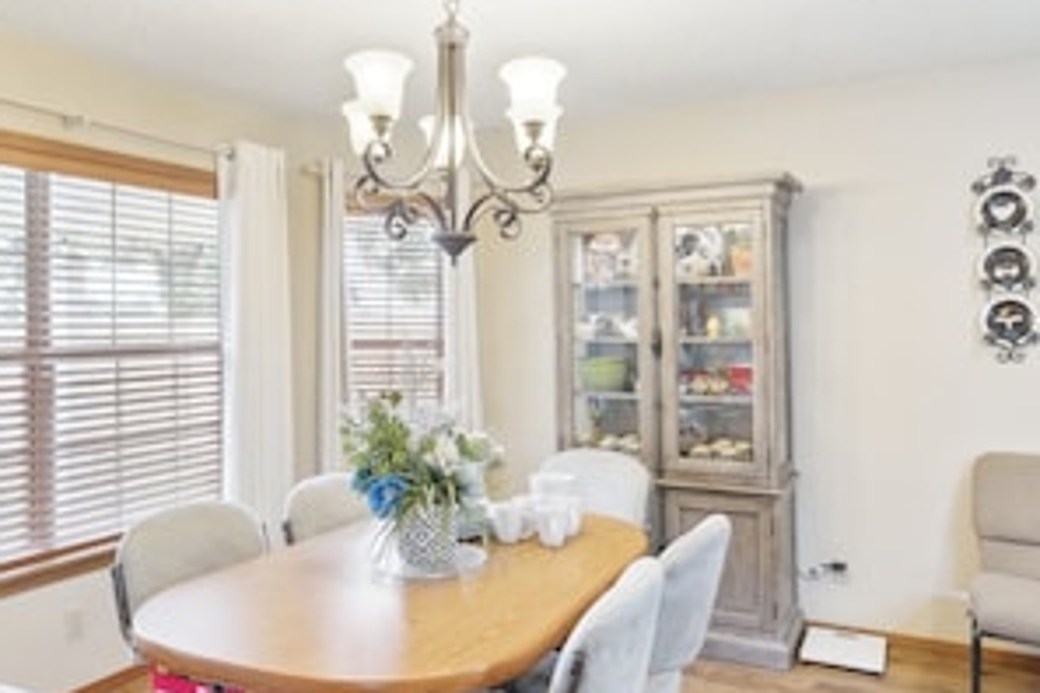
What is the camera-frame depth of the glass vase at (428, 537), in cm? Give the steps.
Edges: (425, 505), (425, 579)
Real span across the view ≈ 19.7 cm
Span in the image = 579 - 505 = 74 px
Focal length ≈ 820 px
Depth = focal length × real span / span in the image = 820 × 19.7 / 74 = 218.3 cm
